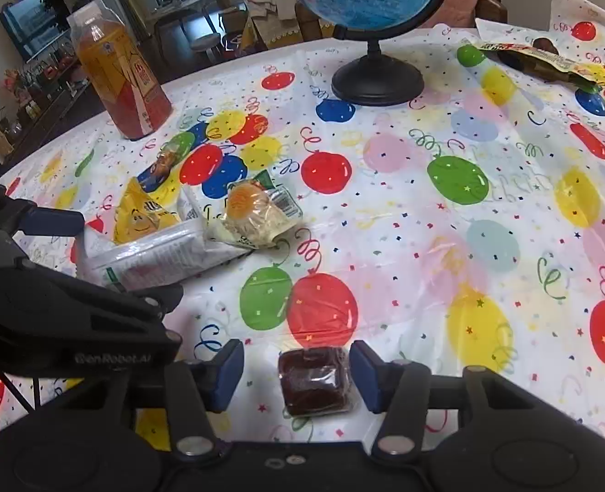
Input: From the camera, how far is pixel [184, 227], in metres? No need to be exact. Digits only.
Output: 0.20
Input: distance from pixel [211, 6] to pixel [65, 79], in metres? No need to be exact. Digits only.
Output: 1.65
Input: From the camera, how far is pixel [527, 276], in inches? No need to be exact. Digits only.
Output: 7
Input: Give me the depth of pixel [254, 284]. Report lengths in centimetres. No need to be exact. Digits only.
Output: 21
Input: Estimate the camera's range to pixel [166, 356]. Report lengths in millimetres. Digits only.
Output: 129
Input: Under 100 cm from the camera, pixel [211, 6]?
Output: no
